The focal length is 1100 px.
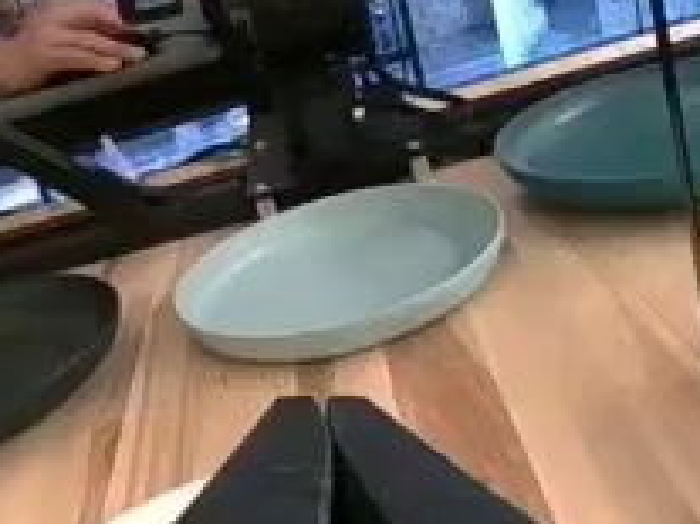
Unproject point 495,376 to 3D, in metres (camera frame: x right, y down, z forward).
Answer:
(0.063, 0.051, 0.496)

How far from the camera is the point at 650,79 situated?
73.2cm

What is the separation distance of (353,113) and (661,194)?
238 millimetres

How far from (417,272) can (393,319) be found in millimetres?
76

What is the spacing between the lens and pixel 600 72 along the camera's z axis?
813mm

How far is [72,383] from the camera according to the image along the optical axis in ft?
1.883

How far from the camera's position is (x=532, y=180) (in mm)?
625

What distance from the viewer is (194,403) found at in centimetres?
54.1

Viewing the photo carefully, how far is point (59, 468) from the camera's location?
1.682 ft

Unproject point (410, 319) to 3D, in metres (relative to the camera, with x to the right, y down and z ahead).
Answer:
(0.028, 0.028, 0.546)

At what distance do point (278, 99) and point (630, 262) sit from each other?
0.288 m

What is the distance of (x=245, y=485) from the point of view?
0.083 meters

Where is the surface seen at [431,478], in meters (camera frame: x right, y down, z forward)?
(0.006, 0.017, 0.086)

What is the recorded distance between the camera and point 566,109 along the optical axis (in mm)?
722

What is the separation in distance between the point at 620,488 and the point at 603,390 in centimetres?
6.7

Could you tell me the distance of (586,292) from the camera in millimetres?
546
